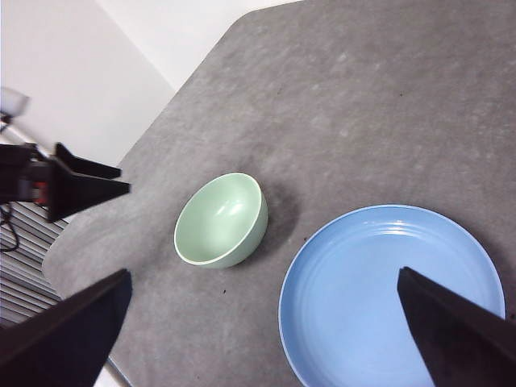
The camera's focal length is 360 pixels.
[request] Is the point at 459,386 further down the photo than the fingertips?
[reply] Yes.
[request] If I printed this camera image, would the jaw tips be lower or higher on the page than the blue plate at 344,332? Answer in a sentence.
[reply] The jaw tips are higher in the camera image.
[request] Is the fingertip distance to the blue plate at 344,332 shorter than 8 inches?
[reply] No
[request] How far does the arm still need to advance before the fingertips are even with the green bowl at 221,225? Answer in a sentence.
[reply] Only counting the approach direction, the green bowl at 221,225 is forward of the fingertip plane by 0.372 meters.
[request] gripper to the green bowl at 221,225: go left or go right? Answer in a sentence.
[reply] Relative to the gripper, the green bowl at 221,225 is on the left.
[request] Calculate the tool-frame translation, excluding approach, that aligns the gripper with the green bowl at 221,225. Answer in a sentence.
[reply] To line the gripper up with the green bowl at 221,225 in its own frame, it should move 0.063 meters left and 0.165 meters down.
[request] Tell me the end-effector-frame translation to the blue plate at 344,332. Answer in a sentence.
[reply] The fingertips will meet the blue plate at 344,332 after a gripper-frame move of 0.075 meters right, 0.177 meters down and 0.169 meters forward.
